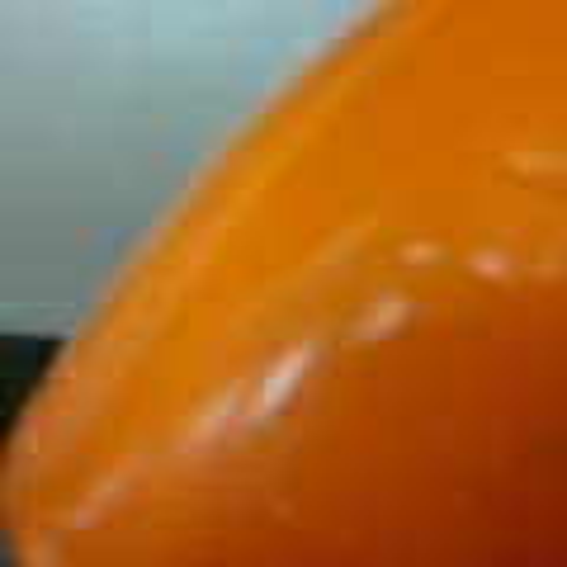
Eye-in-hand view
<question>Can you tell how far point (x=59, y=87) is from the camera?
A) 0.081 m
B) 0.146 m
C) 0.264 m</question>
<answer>A) 0.081 m</answer>
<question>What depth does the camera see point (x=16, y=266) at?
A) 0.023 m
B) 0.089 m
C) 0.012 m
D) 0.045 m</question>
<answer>B) 0.089 m</answer>
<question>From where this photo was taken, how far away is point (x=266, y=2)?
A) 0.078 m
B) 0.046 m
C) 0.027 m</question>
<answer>A) 0.078 m</answer>
